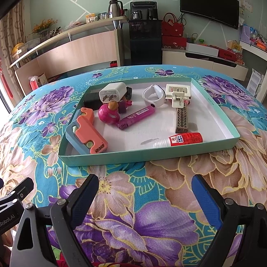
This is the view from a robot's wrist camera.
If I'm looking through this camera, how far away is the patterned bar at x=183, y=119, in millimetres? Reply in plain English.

The patterned bar at x=183, y=119 lies at roughly 208 millimetres from the camera.

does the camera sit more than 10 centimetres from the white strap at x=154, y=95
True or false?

true

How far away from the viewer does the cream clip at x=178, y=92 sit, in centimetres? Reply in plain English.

In this image, the depth of the cream clip at x=178, y=92 is roughly 21.2 centimetres.

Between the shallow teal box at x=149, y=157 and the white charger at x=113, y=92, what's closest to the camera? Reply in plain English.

Looking at the shallow teal box at x=149, y=157 and the white charger at x=113, y=92, what sits nearer the lens is the shallow teal box.

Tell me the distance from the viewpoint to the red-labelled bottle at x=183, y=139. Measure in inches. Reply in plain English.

The camera sees the red-labelled bottle at x=183, y=139 at a depth of 6.8 inches.

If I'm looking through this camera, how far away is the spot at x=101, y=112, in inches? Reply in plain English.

The distance from the camera to the spot at x=101, y=112 is 8.5 inches.

